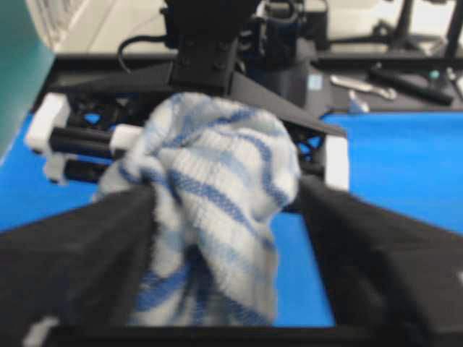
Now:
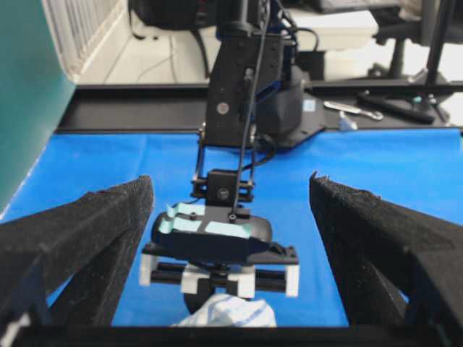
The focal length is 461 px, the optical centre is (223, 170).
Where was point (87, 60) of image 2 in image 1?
[75, 14]
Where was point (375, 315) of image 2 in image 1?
on the gripper
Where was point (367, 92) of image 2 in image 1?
[379, 65]
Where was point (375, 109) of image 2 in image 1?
[388, 86]
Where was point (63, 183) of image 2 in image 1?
[38, 174]
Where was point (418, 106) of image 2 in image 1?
[435, 83]
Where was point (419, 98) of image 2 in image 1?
[437, 73]
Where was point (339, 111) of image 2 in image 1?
[348, 90]
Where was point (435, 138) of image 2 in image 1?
[455, 123]
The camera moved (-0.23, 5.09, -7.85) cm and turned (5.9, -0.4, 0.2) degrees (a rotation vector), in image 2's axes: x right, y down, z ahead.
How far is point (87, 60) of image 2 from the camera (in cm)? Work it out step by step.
Same point in image 1: (75, 14)
Lens distortion: small
Corrected for the turn = (75, 14) rotated by (-5.9, 0.4, -0.2) degrees = (82, 66)
Shift in y = 66 - 60 = 6 px, too small to triangulate
Depth ≈ 265.5 cm
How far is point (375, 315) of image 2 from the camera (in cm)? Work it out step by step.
Same point in image 1: it moves with the camera, so can't triangulate
Depth ≈ 12.3 cm
